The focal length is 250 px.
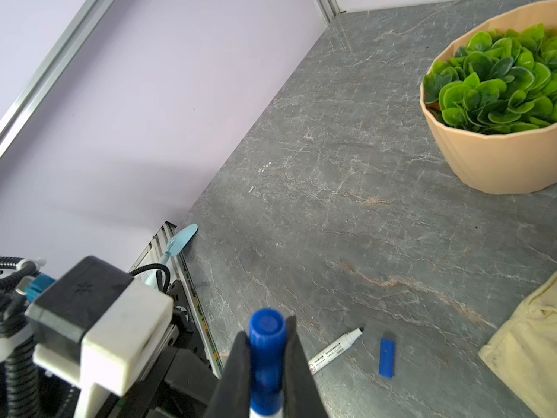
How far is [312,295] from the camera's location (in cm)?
36.9

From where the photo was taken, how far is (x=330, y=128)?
0.494 meters

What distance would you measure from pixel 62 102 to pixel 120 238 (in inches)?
13.40

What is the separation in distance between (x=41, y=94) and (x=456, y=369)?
730 mm

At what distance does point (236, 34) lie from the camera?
0.584 m

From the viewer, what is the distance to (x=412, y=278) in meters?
0.307

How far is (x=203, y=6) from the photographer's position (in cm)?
52.9

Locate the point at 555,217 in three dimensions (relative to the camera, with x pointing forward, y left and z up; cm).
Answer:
(25.9, -26.8, -0.8)

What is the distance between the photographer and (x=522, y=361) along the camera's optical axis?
0.746ft

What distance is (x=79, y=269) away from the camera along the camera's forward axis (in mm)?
104

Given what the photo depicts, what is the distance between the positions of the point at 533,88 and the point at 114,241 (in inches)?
32.45

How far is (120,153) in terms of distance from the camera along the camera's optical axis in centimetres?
57.7

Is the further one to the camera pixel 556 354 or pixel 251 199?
pixel 251 199

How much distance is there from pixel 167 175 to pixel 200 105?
0.193m

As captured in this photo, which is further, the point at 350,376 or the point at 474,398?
the point at 350,376

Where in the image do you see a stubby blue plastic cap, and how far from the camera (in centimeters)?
[266,359], 8.0 centimeters

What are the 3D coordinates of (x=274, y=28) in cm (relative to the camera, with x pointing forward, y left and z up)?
(61.9, 1.0, 42.5)

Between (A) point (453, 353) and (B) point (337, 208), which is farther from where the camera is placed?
(B) point (337, 208)
